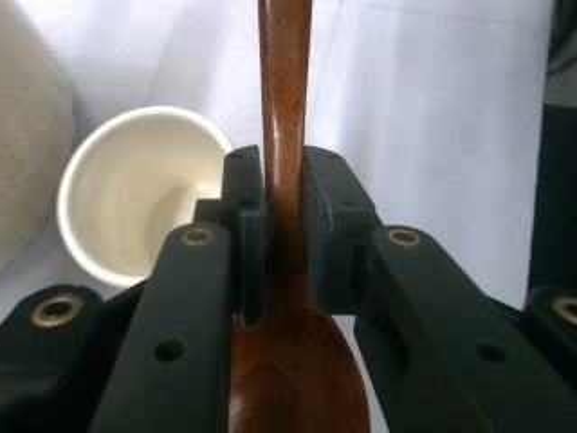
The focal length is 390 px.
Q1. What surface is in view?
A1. It is a smooth, pale white or light grey surface.

Q2. which one closer to camera, pixel (311, 217) or the cup seen at (132, 204)?
A2. Pixel (311, 217), I think.

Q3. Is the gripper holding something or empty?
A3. The gripper is holding something between its jaws.

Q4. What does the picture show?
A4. A black gripper holds a brown wooden spoon above a pale surface, with a cream-coloured cup to the left.

